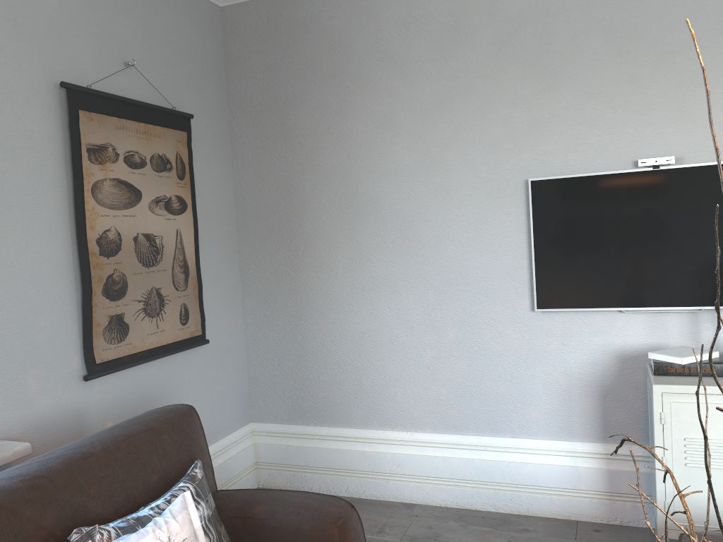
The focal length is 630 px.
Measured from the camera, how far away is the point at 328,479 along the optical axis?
3323 millimetres

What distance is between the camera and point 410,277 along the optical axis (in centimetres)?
312

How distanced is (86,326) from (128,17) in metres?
1.36

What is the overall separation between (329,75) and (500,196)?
1.08 meters

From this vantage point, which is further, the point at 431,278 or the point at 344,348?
the point at 344,348

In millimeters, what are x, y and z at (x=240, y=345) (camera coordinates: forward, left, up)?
(3460, 669, -434)

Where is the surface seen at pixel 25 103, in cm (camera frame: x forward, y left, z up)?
(223, 120, 58)

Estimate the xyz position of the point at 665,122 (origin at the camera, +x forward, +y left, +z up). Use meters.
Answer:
(2.66, -1.29, 0.61)

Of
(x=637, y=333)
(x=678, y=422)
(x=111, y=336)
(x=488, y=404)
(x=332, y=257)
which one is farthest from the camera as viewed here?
(x=332, y=257)

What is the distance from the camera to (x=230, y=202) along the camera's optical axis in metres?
3.43

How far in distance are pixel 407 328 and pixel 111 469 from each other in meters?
1.70

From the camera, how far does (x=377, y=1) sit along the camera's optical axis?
309cm

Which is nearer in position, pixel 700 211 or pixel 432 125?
pixel 700 211

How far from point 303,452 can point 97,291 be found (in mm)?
1470

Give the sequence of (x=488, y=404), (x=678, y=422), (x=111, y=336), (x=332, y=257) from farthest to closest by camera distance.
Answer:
(x=332, y=257), (x=488, y=404), (x=111, y=336), (x=678, y=422)

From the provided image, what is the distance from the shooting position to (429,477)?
312cm

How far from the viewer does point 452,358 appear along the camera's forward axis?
3074mm

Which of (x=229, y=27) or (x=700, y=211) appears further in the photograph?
(x=229, y=27)

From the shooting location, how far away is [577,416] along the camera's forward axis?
2876 mm

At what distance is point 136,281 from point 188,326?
0.41 meters

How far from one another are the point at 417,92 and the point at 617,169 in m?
0.99

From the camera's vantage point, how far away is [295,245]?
11.0 ft

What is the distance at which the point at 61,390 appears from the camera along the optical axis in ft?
7.65
